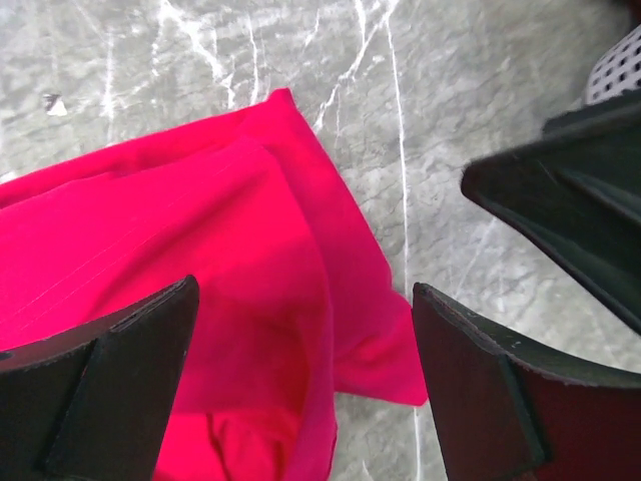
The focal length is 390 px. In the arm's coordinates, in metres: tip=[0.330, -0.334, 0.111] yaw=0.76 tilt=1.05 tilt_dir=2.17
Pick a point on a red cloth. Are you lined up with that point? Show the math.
Red cloth: at (234, 199)
Going straight down, the gripper lands at: (285, 291)
Error right in the image ≈ -0.026 m
Error up in the image ≈ 0.041 m
Image right, in the arm's axes = (cos(yaw), sin(yaw)) = (cos(0.76), sin(0.76)) = (0.725, 0.689)
Image up, in the arm's axes = (-sin(yaw), cos(yaw)) = (-0.689, 0.725)
Move = error right × image right + error up × image up = -0.026 × (0.725, 0.689) + 0.041 × (-0.689, 0.725) = (-0.047, 0.012) m
New position = tip + move = (0.330, -0.334) + (-0.047, 0.012) = (0.283, -0.322) m
Length of the move = √((-0.047)² + 0.012²) = 0.049 m
Lined up (within 0.02 m)? 0.049 ≥ 0.02, so no
